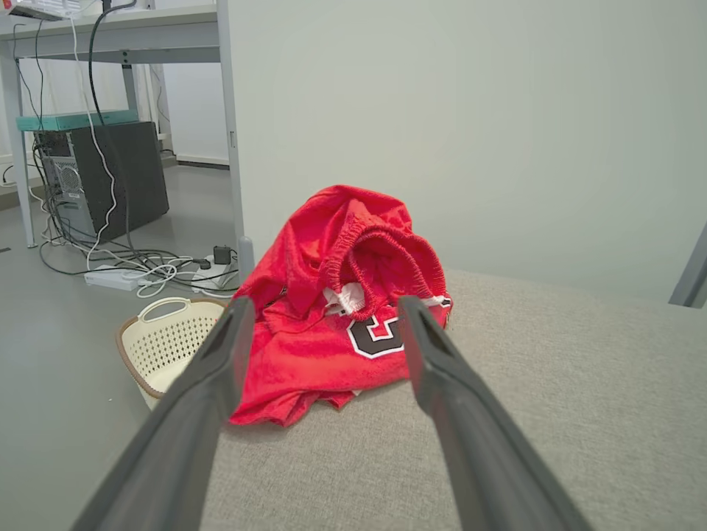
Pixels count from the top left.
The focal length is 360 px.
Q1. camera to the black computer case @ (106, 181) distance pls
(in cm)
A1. Approx. 146.3 cm

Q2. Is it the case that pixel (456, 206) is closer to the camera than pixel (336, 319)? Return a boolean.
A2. False

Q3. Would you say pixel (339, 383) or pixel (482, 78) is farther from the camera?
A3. Pixel (482, 78)

